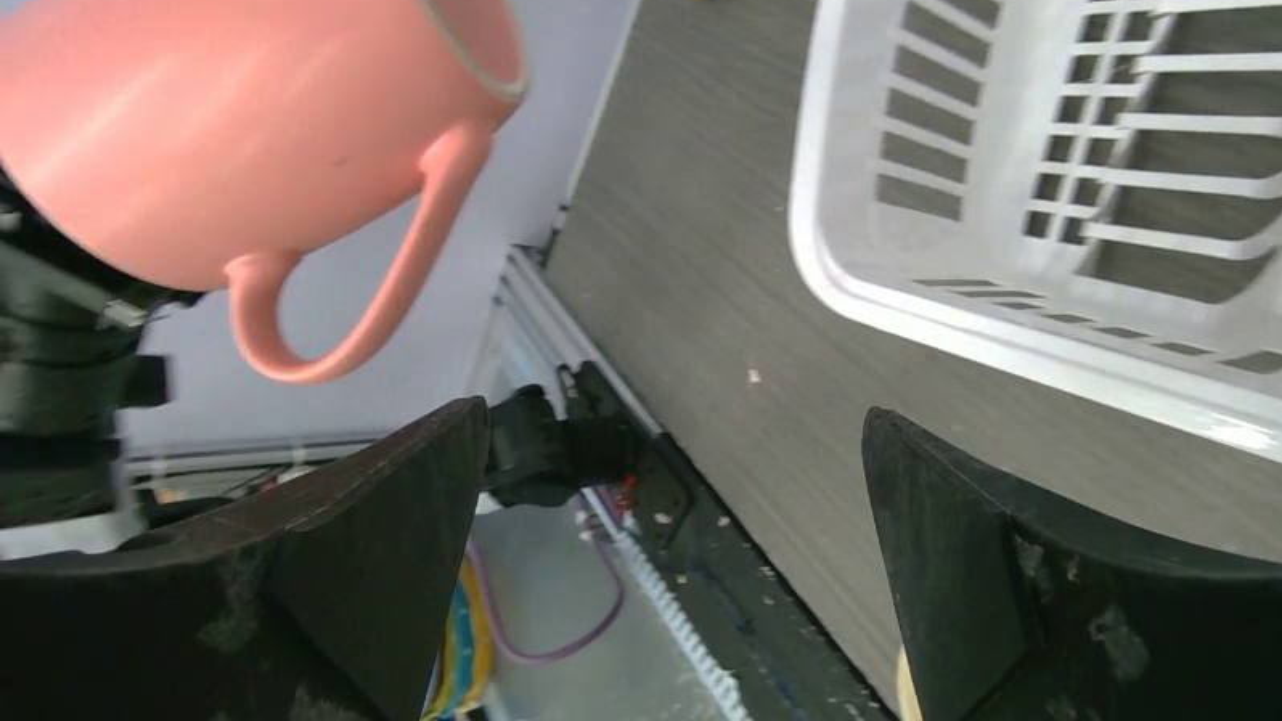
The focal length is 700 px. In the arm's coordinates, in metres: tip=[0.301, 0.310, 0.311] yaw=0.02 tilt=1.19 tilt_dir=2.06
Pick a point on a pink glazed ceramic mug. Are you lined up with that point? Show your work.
Pink glazed ceramic mug: pixel (253, 90)
Spot straight below the gripper: (1125, 410)
Gap right in the picture ≈ -0.056 m
Gap up in the picture ≈ 0.071 m
Picture right, in the arm's axes = (cos(yaw), sin(yaw)) = (cos(0.02), sin(0.02)) = (1.000, 0.020)
Picture up, in the arm's axes = (-sin(yaw), cos(yaw)) = (-0.020, 1.000)
Move = gap right × picture right + gap up × picture up = -0.056 × (1.000, 0.020) + 0.071 × (-0.020, 1.000) = (-0.057, 0.070) m
New position = tip + move = (0.301, 0.310) + (-0.057, 0.070) = (0.244, 0.380) m
Length of the move = √((-0.057)² + 0.070²) = 0.090 m
Lined up (within 0.02 m)? 0.090 ≥ 0.02, so no
